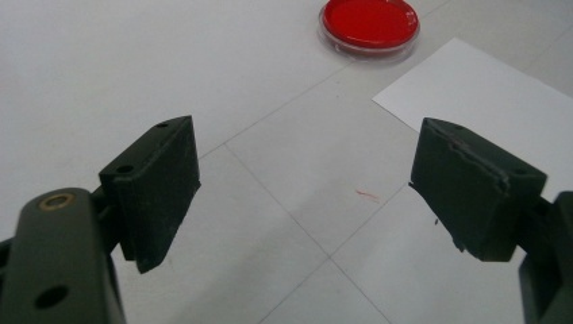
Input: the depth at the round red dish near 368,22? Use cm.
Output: About 23.2 cm.
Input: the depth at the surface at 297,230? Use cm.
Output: About 15.3 cm.
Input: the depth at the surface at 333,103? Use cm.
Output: About 20.2 cm.
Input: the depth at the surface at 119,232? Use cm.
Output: About 7.3 cm.
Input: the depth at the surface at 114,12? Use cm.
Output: About 26.0 cm.
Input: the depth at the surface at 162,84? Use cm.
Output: About 21.2 cm.
